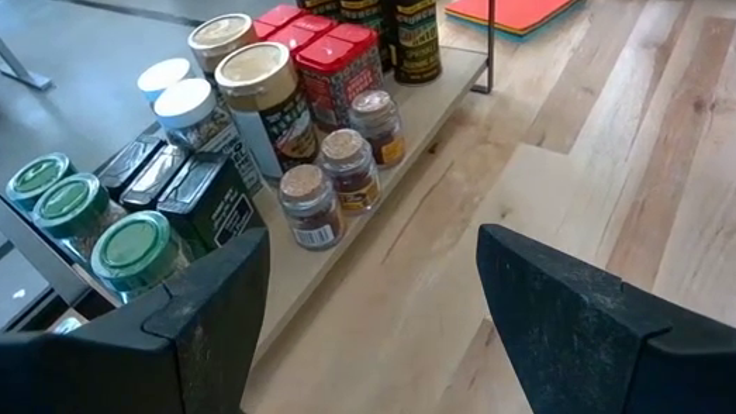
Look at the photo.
TCP to the tan-lidded jar at (256, 78) along tool axis	0.226 m
planar fingertip move to the tan-lidded jar at (256, 78)	Left by 0.060 m, up by 0.005 m
